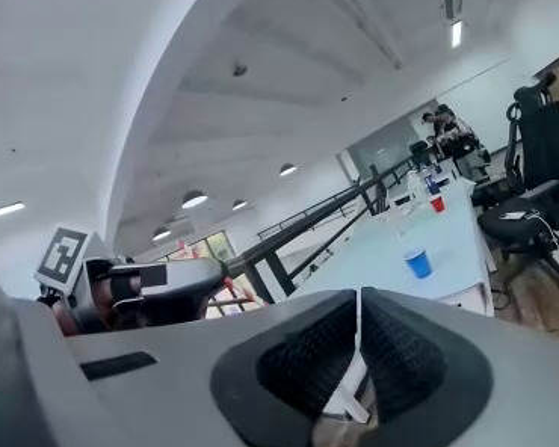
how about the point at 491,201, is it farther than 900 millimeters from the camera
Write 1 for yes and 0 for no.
1
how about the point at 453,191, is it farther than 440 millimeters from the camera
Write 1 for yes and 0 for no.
1
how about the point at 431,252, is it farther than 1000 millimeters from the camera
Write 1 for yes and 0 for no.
0
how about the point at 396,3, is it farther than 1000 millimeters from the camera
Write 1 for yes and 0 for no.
1
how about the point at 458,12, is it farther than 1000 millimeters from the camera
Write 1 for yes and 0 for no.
1
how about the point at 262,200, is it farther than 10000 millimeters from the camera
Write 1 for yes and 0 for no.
0
